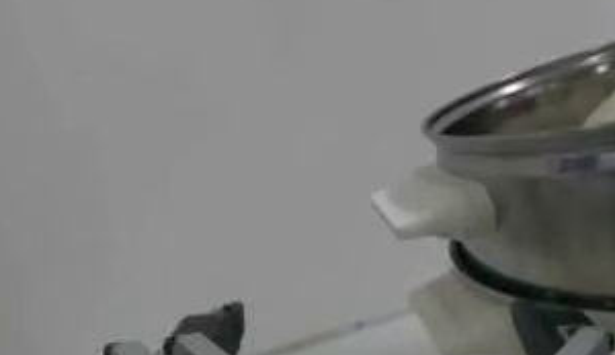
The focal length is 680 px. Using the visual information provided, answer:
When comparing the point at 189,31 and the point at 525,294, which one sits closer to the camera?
the point at 525,294

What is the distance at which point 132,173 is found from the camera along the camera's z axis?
2.160ft

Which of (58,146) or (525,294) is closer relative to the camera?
(525,294)

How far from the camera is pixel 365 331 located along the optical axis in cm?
67.0

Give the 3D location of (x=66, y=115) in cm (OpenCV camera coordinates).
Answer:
(-22.6, -5.8, 64.6)

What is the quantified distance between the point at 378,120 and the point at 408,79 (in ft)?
0.164

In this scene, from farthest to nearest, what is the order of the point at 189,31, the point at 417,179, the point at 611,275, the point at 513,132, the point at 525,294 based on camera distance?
the point at 189,31, the point at 513,132, the point at 417,179, the point at 525,294, the point at 611,275

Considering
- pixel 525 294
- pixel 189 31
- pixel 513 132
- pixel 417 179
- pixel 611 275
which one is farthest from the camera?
pixel 189 31

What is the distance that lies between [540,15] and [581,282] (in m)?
0.446

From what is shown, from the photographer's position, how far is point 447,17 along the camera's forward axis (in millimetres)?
643

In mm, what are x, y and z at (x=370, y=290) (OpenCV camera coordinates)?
(65, 114, 690)

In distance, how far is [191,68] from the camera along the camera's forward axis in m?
0.642

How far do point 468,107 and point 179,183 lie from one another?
1.087 ft

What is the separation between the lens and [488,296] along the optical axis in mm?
313

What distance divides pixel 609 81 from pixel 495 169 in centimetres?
23.1

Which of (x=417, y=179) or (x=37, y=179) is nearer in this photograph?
(x=417, y=179)

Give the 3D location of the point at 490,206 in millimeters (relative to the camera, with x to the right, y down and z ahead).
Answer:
(81, 12, 293)

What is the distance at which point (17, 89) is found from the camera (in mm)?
639

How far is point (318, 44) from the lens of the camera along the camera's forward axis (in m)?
0.643

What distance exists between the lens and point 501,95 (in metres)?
0.442

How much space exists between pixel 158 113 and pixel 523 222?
0.444 m

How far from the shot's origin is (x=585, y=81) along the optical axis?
46.1 centimetres

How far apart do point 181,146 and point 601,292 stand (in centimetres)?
46.7
